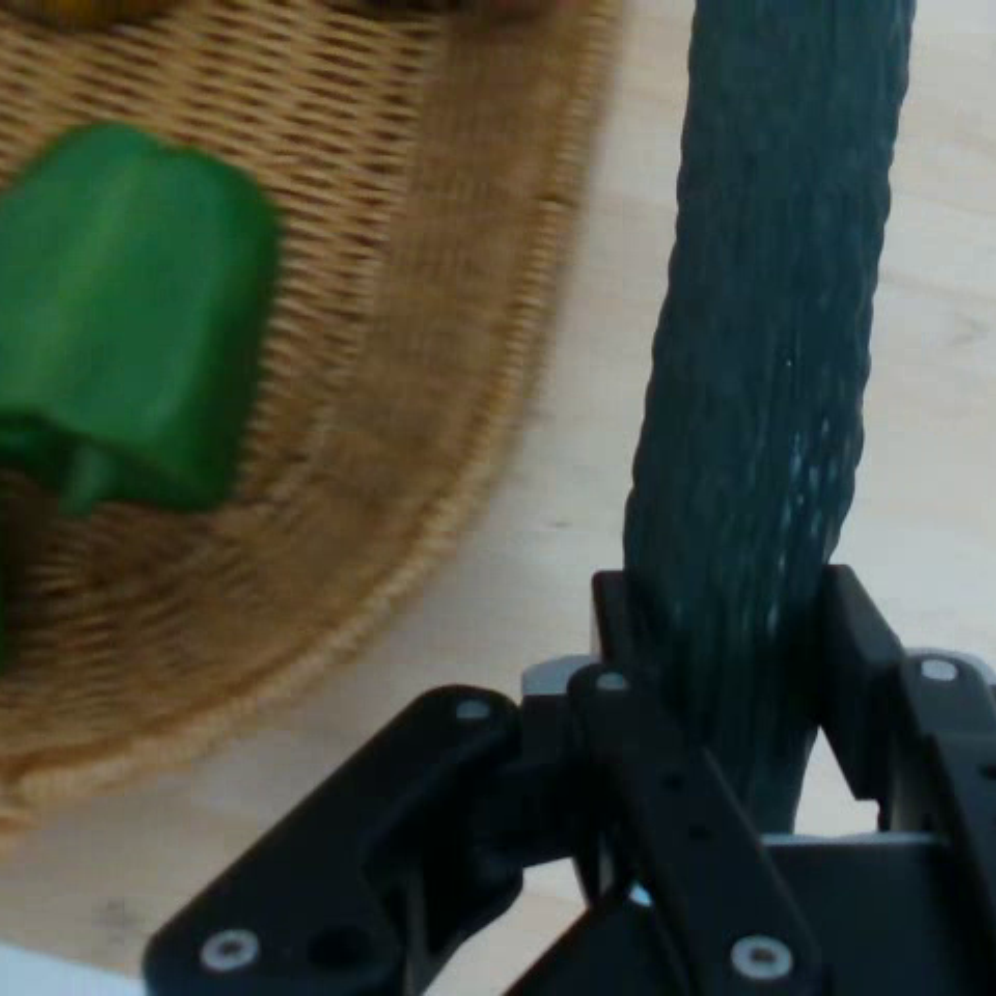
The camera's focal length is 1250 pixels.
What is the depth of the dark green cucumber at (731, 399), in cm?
18.4
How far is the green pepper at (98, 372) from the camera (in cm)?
28.8
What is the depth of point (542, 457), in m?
0.338
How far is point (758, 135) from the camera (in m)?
0.177
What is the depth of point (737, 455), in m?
0.180
